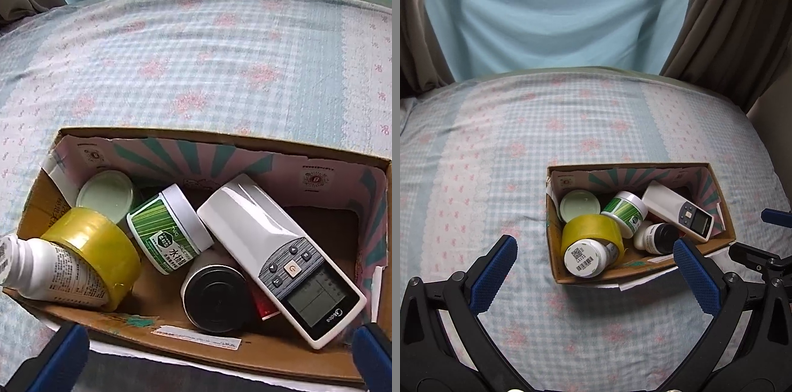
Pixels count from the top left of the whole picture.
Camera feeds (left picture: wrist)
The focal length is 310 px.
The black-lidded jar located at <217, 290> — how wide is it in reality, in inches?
2.1 inches

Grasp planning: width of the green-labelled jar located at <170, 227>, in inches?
2.2 inches

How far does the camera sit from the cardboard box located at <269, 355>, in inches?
8.1 inches

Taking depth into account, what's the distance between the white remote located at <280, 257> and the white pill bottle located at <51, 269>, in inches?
7.0 inches

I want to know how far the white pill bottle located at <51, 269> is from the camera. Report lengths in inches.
8.4 inches

